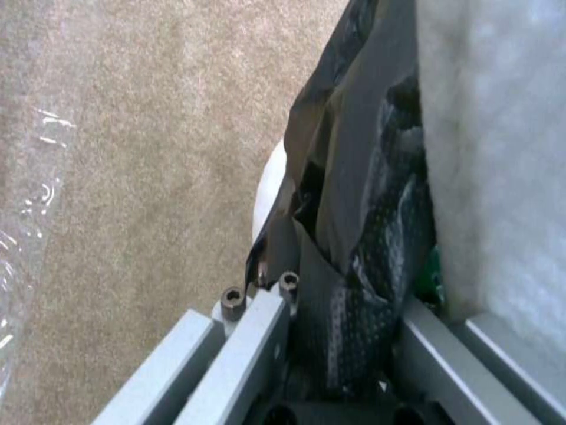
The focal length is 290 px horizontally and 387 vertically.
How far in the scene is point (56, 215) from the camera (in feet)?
1.062

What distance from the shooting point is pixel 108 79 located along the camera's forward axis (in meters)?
0.386

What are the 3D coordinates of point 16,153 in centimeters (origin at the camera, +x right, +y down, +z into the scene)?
(-30.6, -5.0, 32.8)

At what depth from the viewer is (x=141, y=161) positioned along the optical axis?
370mm

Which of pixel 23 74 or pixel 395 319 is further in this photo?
pixel 23 74

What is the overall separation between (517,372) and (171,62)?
1.508 ft

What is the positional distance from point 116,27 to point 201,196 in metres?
0.227

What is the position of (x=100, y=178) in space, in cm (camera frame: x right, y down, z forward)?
(-22.2, -3.0, 34.9)

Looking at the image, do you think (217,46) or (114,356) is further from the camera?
(217,46)

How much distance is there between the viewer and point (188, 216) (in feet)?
1.208

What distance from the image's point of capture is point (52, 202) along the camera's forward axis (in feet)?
1.071

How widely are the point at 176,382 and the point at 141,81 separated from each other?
0.413 m

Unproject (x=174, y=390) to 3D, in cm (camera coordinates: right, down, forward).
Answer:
(-2.3, 2.9, 6.2)

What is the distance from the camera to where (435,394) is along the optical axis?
0.068 meters

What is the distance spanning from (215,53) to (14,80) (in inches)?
9.96

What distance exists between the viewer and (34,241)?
1.021 ft

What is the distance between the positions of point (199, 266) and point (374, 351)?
30.9 centimetres

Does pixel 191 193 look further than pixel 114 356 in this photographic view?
Yes

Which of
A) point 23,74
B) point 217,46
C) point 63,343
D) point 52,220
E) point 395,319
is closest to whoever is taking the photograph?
point 395,319

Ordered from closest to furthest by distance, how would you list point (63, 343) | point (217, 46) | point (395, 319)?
1. point (395, 319)
2. point (63, 343)
3. point (217, 46)

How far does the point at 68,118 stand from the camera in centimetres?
35.6

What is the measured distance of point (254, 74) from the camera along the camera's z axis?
465 millimetres

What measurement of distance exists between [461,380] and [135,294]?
337mm
